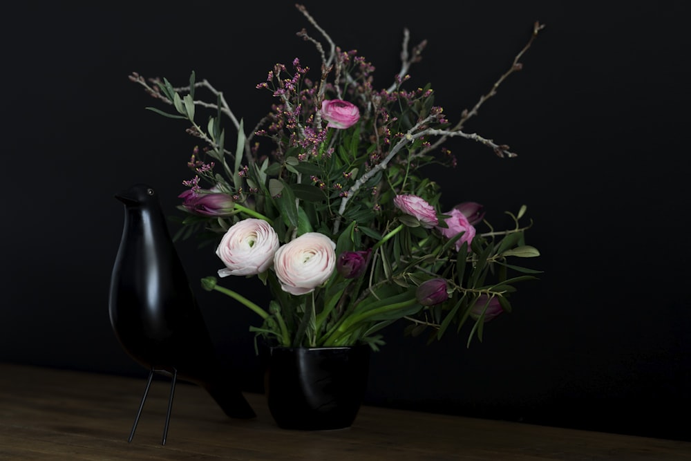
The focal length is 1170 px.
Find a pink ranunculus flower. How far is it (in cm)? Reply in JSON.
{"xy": [305, 262], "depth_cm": 121.3}
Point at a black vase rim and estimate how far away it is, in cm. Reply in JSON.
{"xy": [319, 347], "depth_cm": 128.9}
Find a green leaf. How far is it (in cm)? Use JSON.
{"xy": [239, 154], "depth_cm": 131.6}
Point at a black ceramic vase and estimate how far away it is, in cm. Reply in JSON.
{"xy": [316, 386], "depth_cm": 128.7}
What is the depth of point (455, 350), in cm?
148.3
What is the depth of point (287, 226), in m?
1.28
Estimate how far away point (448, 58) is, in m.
1.51
